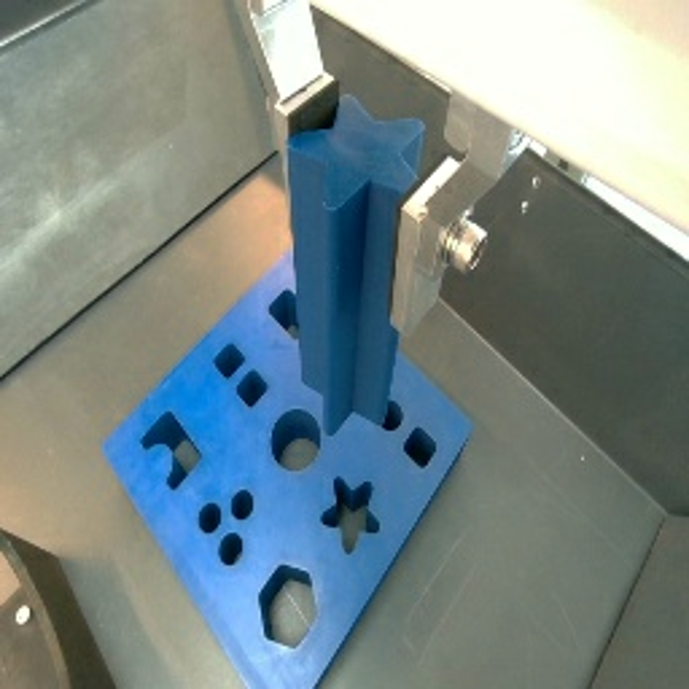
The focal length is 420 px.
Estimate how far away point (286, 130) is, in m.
0.12
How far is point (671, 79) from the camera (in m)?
0.06
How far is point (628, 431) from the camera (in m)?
0.37
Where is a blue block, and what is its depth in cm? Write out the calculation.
Position in the image: (205, 461)
Edges: (170, 373), (383, 574)
Size in pixels = sqrt((383 - 170)^2 + (574 - 373)^2) = 293 px
Actual size ≈ 22.9 cm
Distance from the camera = focal length * actual size / size in pixels = 420 * 22.9 / 293 = 32.8 cm
